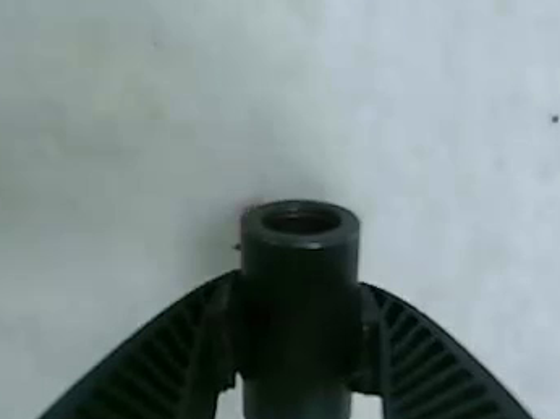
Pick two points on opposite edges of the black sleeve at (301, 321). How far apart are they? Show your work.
Actual span ~ 1.9 cm
Edge pixels: (243, 321), (363, 321)
Apparent span = 363 - 243 = 120 px
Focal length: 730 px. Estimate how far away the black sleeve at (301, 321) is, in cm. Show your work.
Depth = focal length * actual span / apparent span = 730 * 1.9 / 120 = 11.6 cm
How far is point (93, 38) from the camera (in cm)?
11.7
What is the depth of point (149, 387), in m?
0.10
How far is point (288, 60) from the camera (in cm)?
11.8
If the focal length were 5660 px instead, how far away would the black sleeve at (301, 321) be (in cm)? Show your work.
Depth = focal length * actual span / apparent span = 5660 * 1.9 / 120 = 89.6 cm
